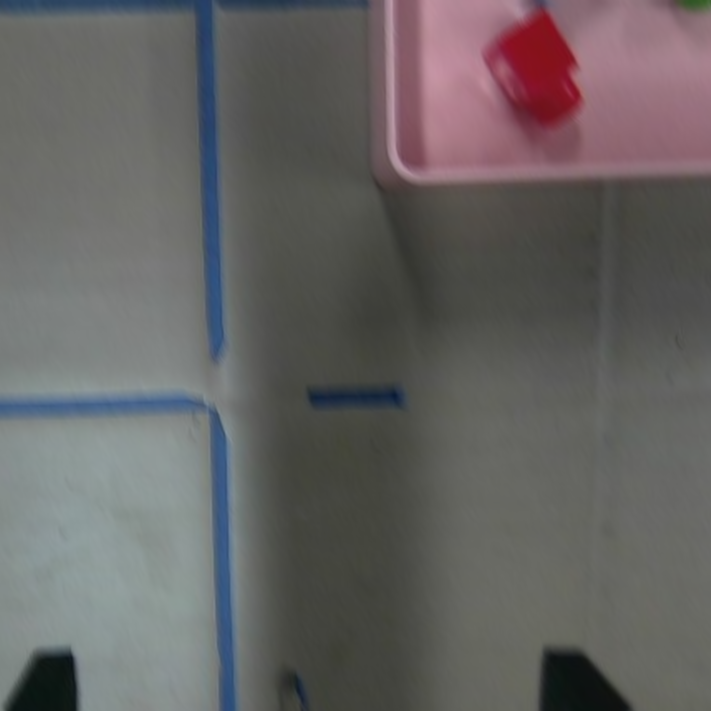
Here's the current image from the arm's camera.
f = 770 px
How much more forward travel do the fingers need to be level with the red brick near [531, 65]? 28.4 centimetres.
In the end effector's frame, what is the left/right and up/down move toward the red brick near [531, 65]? Right: 14.0 centimetres and up: 20.6 centimetres.
